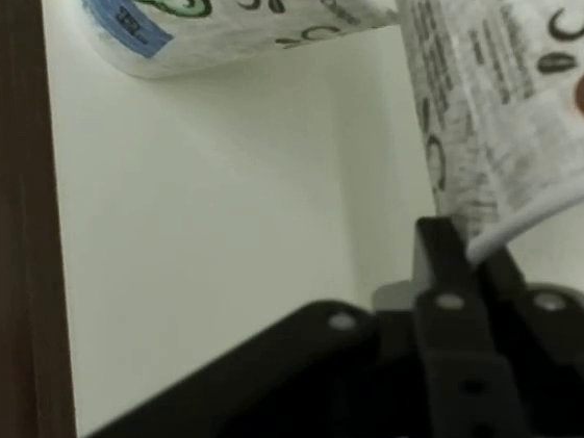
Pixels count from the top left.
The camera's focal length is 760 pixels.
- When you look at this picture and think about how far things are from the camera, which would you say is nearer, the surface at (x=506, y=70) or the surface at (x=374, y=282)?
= surface at (x=506, y=70)
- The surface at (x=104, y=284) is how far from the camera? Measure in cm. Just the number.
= 26.3
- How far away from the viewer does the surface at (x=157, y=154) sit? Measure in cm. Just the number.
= 29.1
